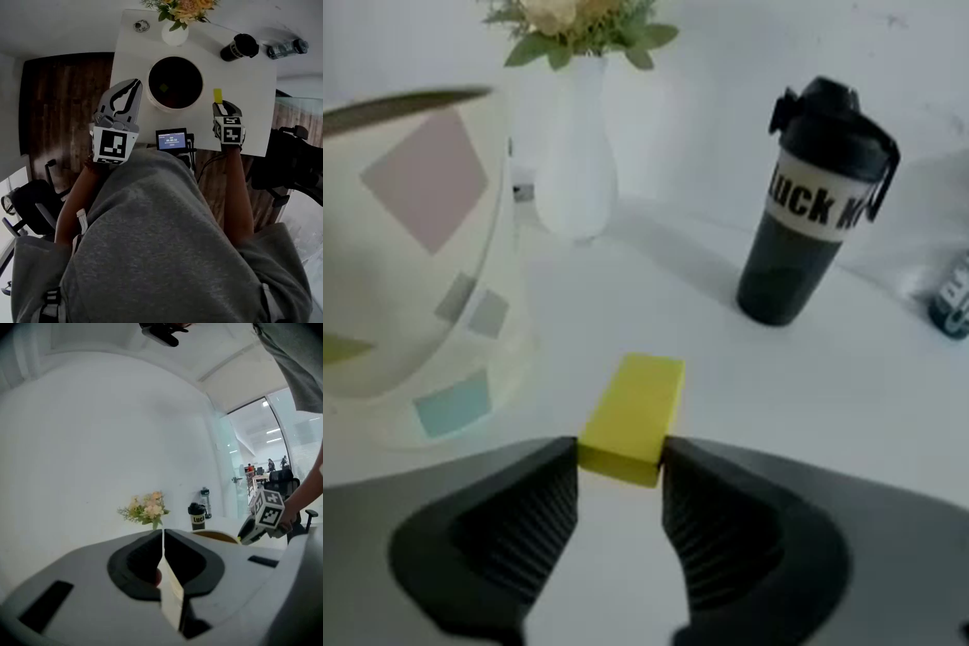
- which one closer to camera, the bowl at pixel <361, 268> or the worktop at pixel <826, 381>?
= bowl
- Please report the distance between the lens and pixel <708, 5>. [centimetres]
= 26.0
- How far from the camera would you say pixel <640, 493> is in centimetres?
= 18.7
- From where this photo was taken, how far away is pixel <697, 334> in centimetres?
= 28.8
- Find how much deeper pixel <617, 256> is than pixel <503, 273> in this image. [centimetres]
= 19.5
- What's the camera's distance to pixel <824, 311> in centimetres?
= 33.7
